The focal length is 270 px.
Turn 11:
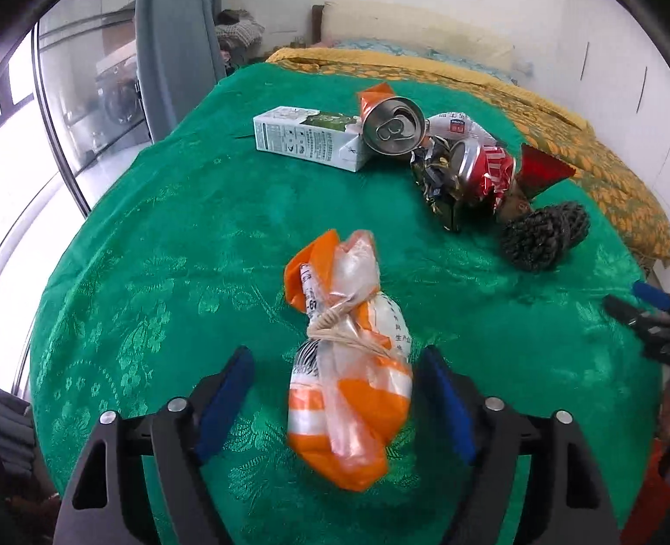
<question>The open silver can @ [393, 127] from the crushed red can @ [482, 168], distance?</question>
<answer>81 mm</answer>
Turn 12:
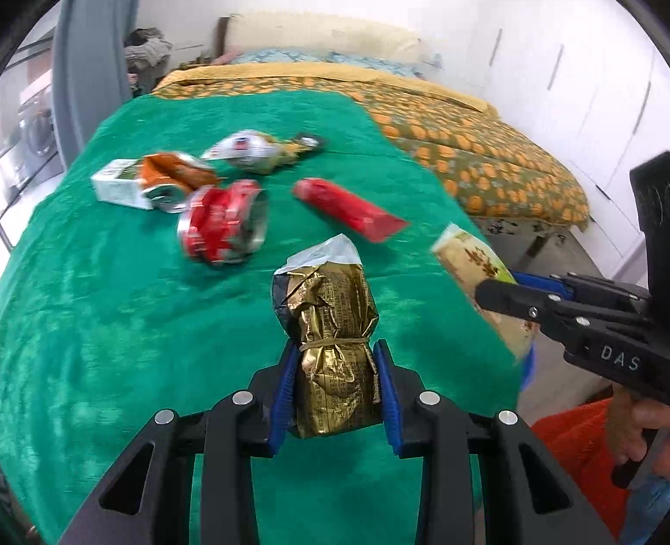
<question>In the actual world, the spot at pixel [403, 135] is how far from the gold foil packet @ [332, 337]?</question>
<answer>598 mm</answer>
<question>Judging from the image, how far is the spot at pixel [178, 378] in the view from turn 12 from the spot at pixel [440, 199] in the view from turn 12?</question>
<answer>345 mm</answer>
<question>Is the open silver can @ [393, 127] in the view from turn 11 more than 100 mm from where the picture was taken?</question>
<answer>yes</answer>
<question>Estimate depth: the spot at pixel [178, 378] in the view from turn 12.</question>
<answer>136 mm</answer>
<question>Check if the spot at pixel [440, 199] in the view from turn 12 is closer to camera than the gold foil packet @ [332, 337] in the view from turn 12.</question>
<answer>no</answer>
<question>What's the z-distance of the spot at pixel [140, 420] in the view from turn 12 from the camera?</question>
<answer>111 mm</answer>
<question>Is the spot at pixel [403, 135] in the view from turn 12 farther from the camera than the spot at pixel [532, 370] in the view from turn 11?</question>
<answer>yes</answer>
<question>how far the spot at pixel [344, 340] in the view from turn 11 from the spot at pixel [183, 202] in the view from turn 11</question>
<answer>192 mm</answer>
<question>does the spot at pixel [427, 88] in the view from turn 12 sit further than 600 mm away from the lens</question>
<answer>yes</answer>
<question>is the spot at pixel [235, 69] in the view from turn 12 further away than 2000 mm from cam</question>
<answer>no</answer>
